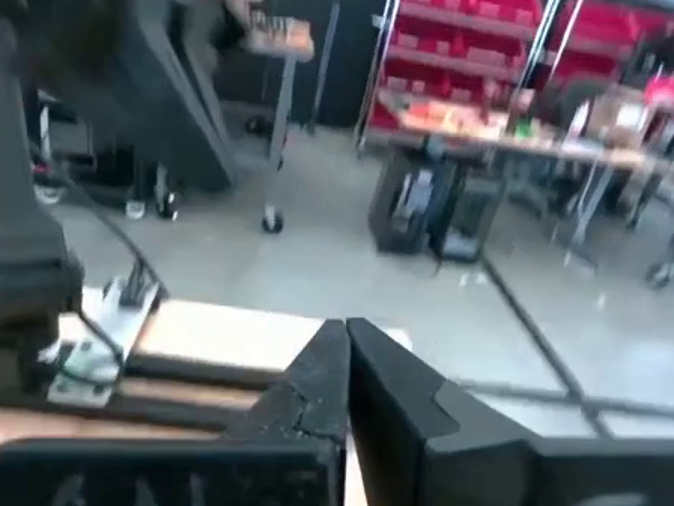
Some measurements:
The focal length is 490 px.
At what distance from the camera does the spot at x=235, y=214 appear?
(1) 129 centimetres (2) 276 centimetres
2
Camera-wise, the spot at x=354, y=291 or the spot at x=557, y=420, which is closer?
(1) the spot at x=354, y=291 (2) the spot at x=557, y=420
2
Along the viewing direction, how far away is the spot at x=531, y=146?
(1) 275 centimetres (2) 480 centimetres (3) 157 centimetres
1
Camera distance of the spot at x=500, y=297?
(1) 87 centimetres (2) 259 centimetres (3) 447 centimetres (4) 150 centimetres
2
